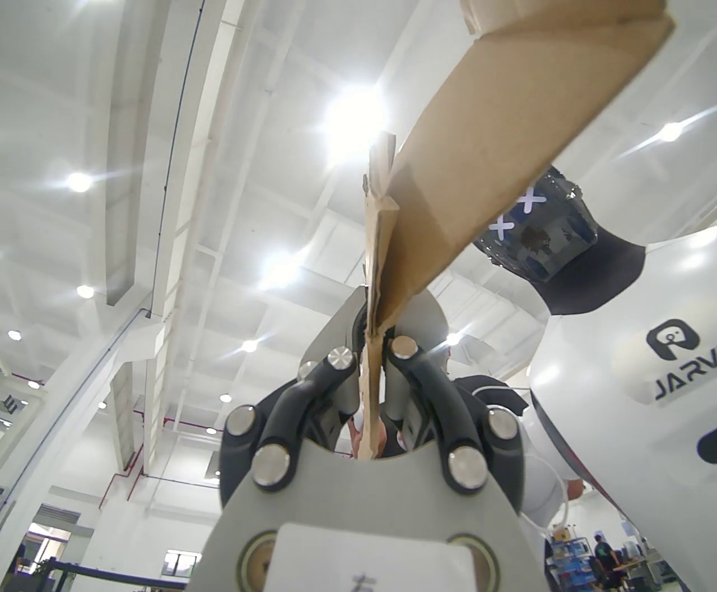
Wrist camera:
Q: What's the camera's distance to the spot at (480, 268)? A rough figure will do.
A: 177 inches
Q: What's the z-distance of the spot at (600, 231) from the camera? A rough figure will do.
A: 14 inches
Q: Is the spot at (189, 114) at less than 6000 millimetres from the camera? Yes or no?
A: yes
